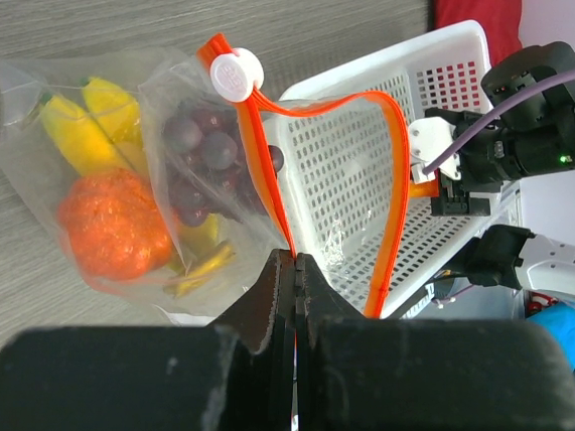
Estimate depth: the spot at 36,316. (in inches)
approx. 12.8 inches
How far back from the lens is the spot at 22,31, in inches?
approx. 11.6 inches
With the spot at 469,119 as zero, what's the depth of the spot at 360,155, in inches?
approx. 3.1 inches
Estimate the distance from the camera to the spot at 430,404. (in inches)
approx. 1.2 inches
Report the depth value at the spot at 32,192. (in inches)
approx. 12.3 inches
distance camera the spot at 25,96
(in inches)
approx. 11.8 inches
Measure how far the spot at 36,316 and the spot at 22,31 are from each other. (in inches)
approx. 8.7 inches
How far apart are the spot at 430,404 and the spot at 32,192 in real space, point to point, in inches?
approx. 13.9 inches
